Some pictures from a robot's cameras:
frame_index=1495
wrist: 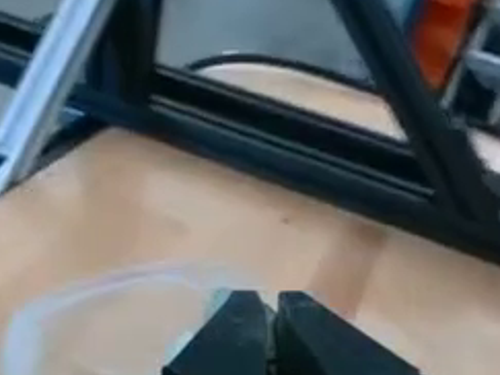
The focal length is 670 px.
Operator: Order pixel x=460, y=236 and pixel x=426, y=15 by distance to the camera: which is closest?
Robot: Pixel x=460, y=236.
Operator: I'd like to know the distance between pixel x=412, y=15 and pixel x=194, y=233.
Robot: 81.0 inches.
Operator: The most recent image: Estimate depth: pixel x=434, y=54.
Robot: 87.2 inches.
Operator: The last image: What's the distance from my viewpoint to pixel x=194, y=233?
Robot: 13.0 inches.
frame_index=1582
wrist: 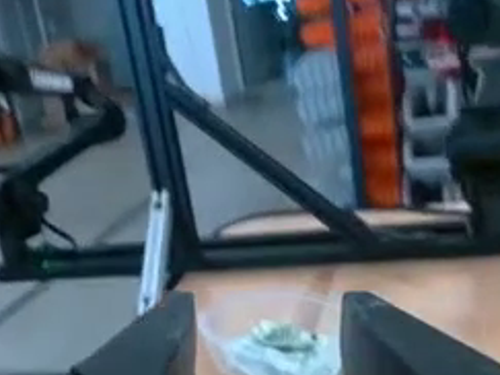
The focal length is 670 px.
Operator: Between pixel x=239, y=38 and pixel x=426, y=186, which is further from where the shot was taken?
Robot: Pixel x=239, y=38.
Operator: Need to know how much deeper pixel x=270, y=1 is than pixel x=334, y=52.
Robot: 84.4 inches.
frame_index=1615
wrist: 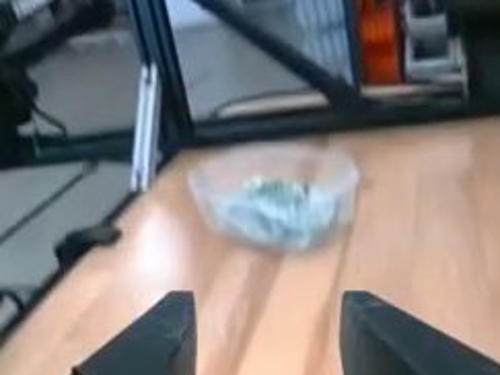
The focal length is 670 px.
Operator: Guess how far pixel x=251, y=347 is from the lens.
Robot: 16.0 inches.
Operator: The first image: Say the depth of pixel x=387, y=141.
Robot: 16.5 inches.
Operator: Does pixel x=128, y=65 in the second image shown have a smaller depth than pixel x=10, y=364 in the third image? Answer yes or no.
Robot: No.
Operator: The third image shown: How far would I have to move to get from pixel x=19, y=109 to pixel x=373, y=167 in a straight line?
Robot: 19.0 inches.
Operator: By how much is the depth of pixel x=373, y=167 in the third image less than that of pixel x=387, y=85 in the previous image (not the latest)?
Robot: 75.5 inches.
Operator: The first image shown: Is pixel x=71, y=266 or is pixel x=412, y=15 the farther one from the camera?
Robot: Pixel x=412, y=15.
